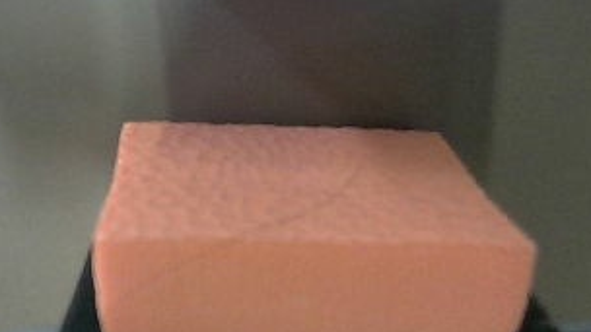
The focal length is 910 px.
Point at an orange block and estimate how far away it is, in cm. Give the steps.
Position in the image: (313, 288)
Edges: (102, 325), (518, 325)
Apparent size = 518 - 102 = 416 px
Real size ≈ 5.5 cm
Distance from the camera = focal length * real size / apparent size = 910 * 5.5 / 416 = 12.0 cm
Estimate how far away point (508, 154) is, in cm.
17.7
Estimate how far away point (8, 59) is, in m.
0.173
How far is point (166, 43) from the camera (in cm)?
17.2
